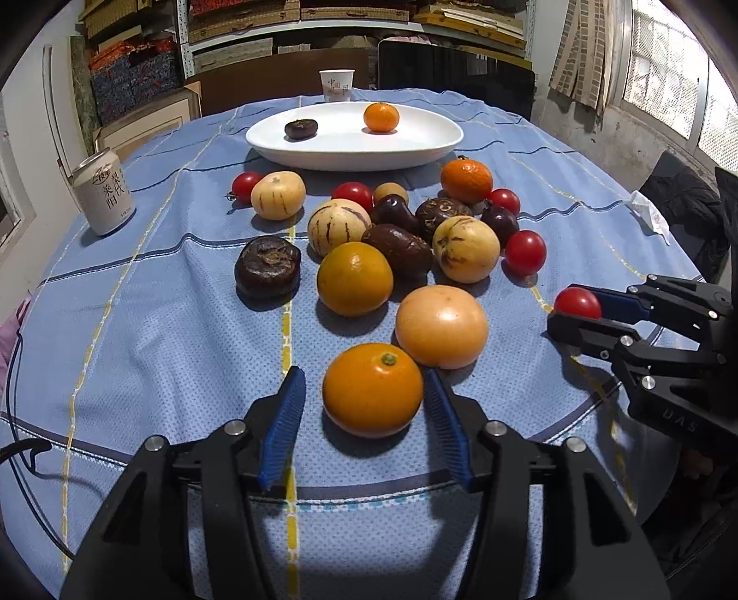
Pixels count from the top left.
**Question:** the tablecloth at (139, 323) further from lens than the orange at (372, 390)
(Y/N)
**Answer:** Y.

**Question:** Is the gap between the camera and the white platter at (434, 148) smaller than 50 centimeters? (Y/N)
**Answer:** Y.

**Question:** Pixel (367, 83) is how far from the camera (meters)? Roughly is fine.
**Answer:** The camera is 1.09 meters from pixel (367, 83).

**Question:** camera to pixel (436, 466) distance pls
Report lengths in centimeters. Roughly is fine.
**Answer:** Approximately 10 centimeters.

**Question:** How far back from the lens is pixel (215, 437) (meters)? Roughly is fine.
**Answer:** Depth: 0.07 meters.

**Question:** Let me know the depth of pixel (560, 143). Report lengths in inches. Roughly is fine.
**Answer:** 15 inches, roughly.

